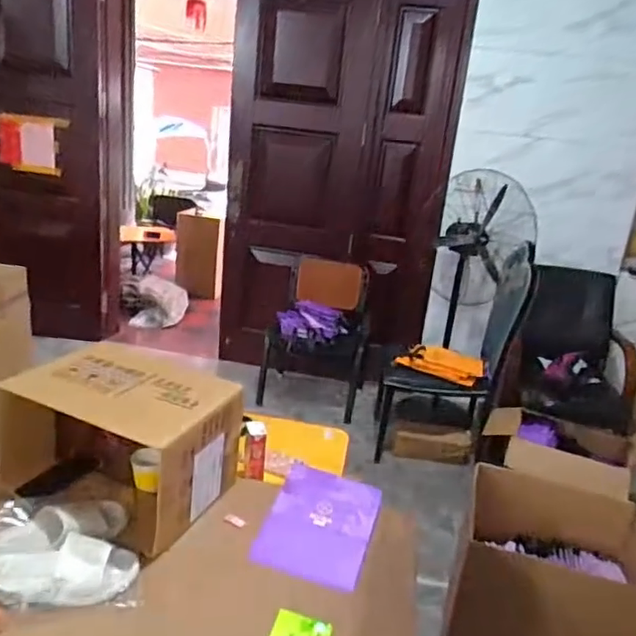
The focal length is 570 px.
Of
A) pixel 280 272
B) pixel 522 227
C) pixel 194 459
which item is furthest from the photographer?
pixel 280 272

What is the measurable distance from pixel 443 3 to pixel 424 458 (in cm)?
181.8

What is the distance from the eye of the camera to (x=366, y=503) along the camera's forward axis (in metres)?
1.12

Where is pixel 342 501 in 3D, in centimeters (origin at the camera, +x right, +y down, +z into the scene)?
(4.9, 36.5, 112.7)

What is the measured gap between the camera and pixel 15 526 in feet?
3.19

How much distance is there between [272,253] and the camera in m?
2.64

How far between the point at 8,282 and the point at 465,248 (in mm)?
1816

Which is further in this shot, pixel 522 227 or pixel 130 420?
pixel 522 227

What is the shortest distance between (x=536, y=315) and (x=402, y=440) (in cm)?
79.0

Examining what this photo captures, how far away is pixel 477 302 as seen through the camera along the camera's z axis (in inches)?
94.04

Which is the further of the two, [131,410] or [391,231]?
[391,231]

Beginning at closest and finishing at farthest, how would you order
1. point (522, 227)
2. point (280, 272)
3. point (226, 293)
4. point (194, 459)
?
point (194, 459) < point (522, 227) < point (280, 272) < point (226, 293)

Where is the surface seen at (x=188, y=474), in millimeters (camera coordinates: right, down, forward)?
(-231, 278, 1008)

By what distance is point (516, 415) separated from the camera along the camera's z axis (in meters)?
2.08

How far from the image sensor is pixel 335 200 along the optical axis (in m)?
2.65

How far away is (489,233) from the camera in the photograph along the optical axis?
239.2 centimetres

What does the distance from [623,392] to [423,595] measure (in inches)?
42.10

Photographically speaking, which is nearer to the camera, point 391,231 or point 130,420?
point 130,420

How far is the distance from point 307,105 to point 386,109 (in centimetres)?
36.2

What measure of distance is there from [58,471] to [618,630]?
126.3 centimetres

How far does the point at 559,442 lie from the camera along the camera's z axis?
84.16 inches

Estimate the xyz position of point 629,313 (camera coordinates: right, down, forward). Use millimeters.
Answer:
(1276, -20, 2317)

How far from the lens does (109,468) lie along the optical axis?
1154mm
